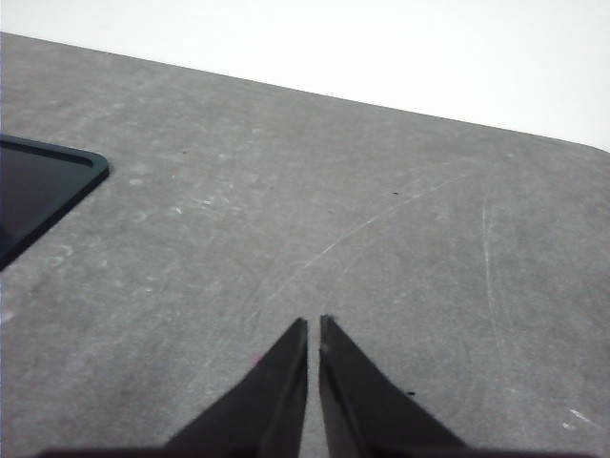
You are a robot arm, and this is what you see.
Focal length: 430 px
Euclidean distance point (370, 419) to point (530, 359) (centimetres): 26.0
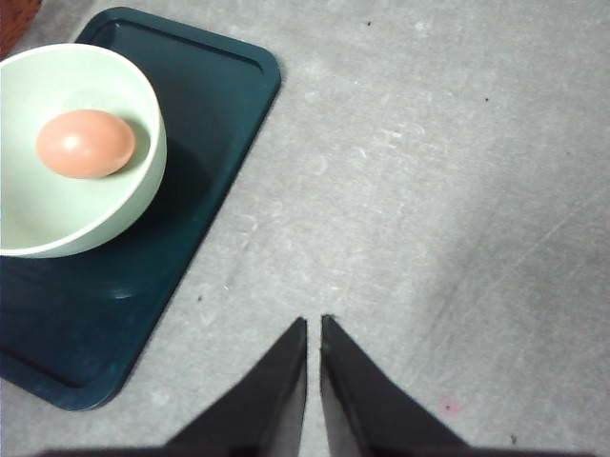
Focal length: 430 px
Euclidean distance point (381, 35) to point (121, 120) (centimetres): 19.7
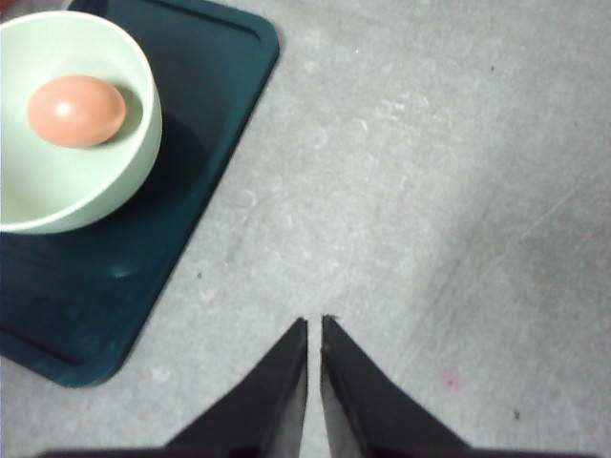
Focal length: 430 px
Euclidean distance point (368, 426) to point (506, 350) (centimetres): 20.1
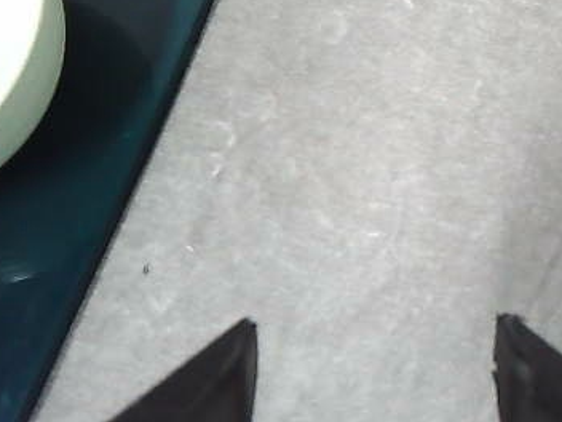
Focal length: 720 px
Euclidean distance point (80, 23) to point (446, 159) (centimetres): 15.6
